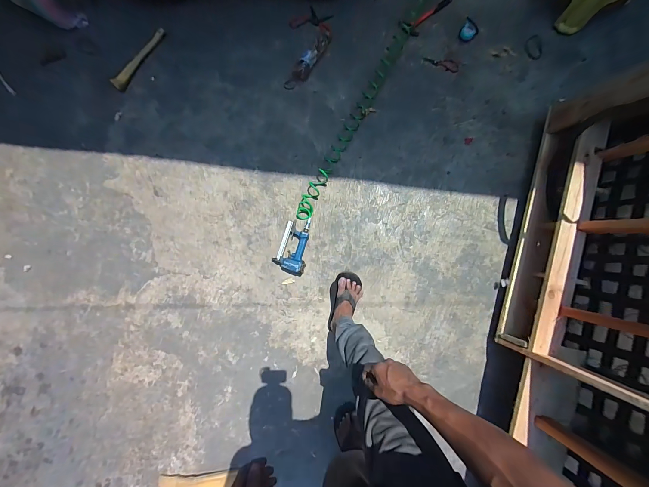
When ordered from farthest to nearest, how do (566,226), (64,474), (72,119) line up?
(72,119)
(64,474)
(566,226)

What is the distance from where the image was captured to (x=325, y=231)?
1187mm

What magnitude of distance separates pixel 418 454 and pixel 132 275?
120.6 centimetres

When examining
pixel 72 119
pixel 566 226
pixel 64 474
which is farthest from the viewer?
pixel 72 119

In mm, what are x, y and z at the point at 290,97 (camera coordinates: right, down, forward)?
(-147, -638, 1212)

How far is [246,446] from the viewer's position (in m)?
1.11

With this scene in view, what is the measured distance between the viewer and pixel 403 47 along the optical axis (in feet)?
3.98

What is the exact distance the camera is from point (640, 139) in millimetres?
926

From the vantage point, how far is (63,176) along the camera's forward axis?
1.24 metres

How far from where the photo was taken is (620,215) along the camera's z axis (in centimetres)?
99.3

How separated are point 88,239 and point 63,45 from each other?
0.87 m

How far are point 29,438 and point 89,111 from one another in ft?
4.52

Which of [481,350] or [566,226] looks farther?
[481,350]

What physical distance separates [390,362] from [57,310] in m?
1.36

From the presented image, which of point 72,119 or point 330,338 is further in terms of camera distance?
point 72,119

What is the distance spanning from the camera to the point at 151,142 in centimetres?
125.5

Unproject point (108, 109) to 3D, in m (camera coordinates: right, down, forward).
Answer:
(-0.981, -0.608, 1.262)

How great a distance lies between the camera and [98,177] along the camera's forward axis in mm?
1215

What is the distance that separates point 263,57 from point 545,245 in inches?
57.68

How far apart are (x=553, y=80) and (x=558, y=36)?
0.662ft

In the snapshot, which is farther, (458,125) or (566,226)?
(458,125)

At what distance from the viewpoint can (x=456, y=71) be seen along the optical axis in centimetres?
120.7

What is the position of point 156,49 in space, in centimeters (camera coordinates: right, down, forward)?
(-77.0, -89.0, 127.5)
